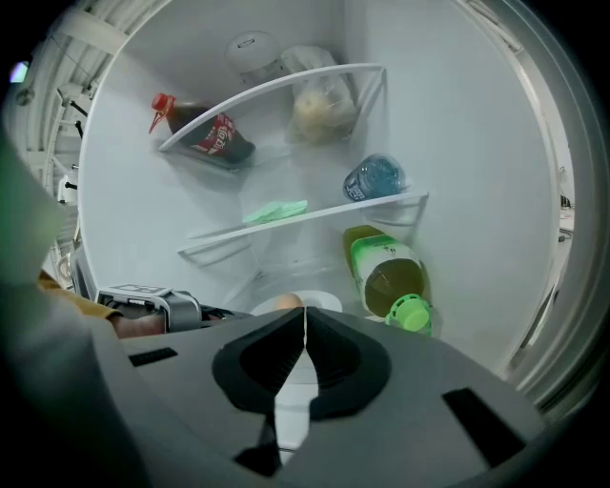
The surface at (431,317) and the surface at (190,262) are 42 centimeters apart.
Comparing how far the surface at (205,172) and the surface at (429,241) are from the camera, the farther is the surface at (205,172).
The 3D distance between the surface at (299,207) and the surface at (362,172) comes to 11 centimeters.
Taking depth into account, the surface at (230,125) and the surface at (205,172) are 13 centimeters apart.
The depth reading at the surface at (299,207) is 22 centimeters.
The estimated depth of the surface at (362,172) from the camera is 21 centimeters.
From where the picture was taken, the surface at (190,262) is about 24 centimeters away.
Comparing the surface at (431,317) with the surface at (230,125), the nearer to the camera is the surface at (431,317).
